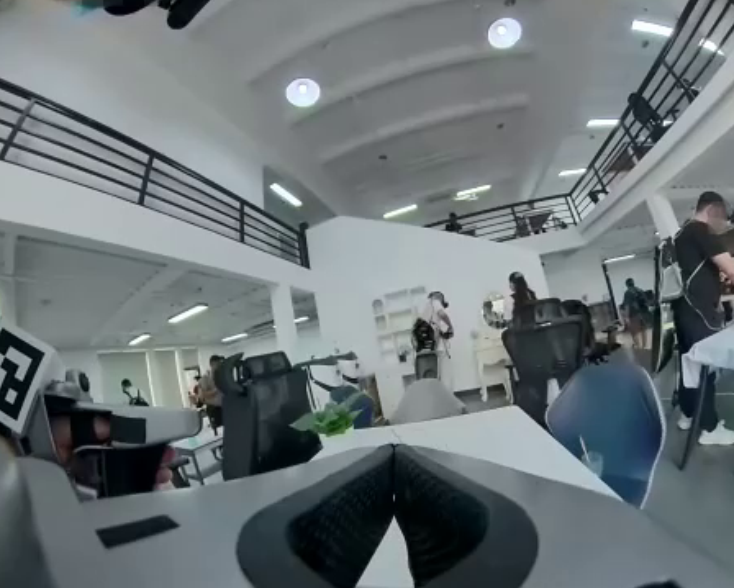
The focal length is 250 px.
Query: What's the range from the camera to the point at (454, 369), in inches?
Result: 128.2 in.
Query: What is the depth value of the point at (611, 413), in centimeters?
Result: 52.6 cm.
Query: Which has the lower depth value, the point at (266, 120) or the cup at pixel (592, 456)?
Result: The cup at pixel (592, 456).
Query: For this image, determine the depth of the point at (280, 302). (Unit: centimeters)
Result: 369.9 cm.
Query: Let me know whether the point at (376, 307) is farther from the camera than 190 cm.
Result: Yes.
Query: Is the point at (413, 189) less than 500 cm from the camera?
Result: No.
